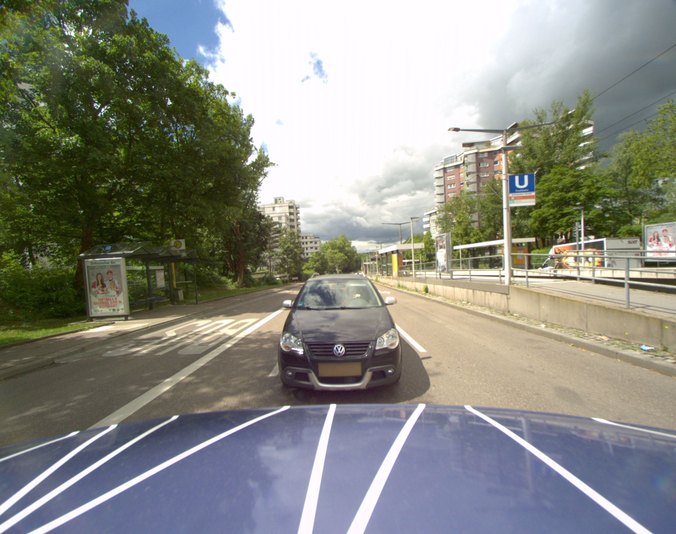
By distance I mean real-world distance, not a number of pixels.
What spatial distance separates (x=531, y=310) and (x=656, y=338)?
8.51 ft

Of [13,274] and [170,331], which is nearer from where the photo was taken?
[170,331]

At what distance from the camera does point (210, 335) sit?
7.37 metres

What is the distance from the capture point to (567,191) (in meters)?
39.7

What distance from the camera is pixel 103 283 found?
8.88 meters

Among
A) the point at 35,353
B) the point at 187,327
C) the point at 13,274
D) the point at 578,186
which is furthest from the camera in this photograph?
the point at 578,186

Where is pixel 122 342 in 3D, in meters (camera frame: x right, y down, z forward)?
(-5.50, 1.91, 6.53)

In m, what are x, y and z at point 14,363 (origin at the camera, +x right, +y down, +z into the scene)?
(-6.45, 1.92, 5.07)

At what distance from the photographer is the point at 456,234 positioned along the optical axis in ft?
176

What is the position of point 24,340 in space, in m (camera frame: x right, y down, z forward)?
(-8.59, 2.01, 6.98)

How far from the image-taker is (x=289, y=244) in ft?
142

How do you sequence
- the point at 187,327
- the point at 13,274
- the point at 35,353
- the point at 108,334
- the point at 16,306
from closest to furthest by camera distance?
the point at 35,353 < the point at 108,334 < the point at 187,327 < the point at 16,306 < the point at 13,274

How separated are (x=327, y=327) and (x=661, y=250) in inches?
741

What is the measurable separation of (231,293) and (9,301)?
1159cm

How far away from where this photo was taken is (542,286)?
8180 mm

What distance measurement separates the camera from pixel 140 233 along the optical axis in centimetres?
1654

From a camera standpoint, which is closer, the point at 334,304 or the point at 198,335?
the point at 334,304

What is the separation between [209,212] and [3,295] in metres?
8.36

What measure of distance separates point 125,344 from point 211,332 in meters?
2.06

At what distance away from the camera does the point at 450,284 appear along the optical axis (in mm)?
11597

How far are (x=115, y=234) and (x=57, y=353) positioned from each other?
1144 cm

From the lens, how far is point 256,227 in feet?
96.1

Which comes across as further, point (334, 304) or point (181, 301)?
point (181, 301)
